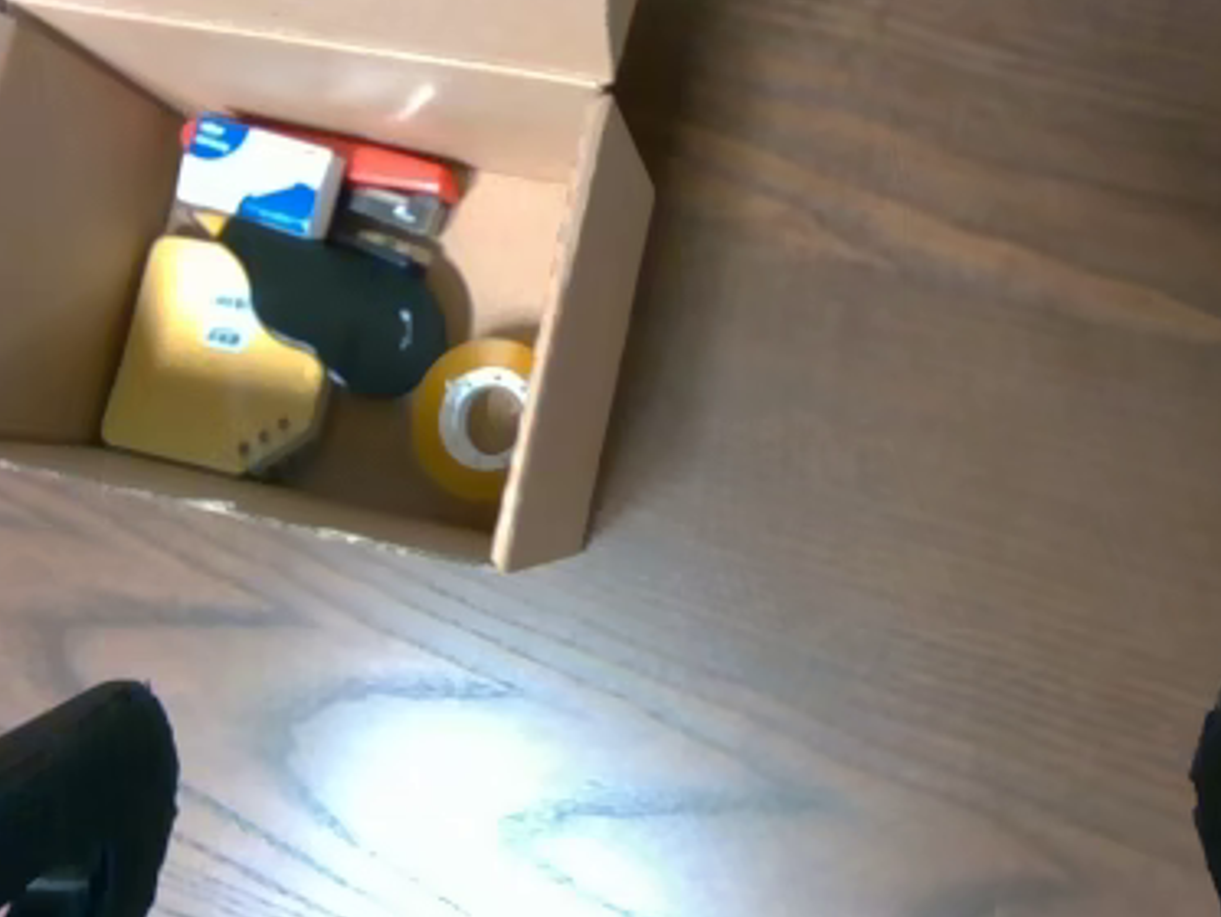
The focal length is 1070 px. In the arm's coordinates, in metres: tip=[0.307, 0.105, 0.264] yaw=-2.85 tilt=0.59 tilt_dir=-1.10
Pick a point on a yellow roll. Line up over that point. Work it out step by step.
Yellow roll: pixel (489, 365)
Where the gripper would land: (768, 599)
Offset right in the picture ~ -0.094 m
Offset up in the picture ~ 0.079 m
Picture right, in the arm's axes = (cos(yaw), sin(yaw)) = (cos(-2.85), sin(-2.85)) = (-0.958, -0.287)
Picture up, in the arm's axes = (-sin(yaw), cos(yaw)) = (0.287, -0.958)
Move = offset right * picture right + offset up * picture up = -0.094 * (-0.958, -0.287) + 0.079 * (0.287, -0.958) = (0.113, -0.049) m
New position = tip + move = (0.307, 0.105) + (0.113, -0.049) = (0.420, 0.056) m
Length of the move = sqrt(0.113**2 + (-0.049)**2) = 0.123 m
Lined up already (within 0.02 m)? 0.123 >= 0.02, so no
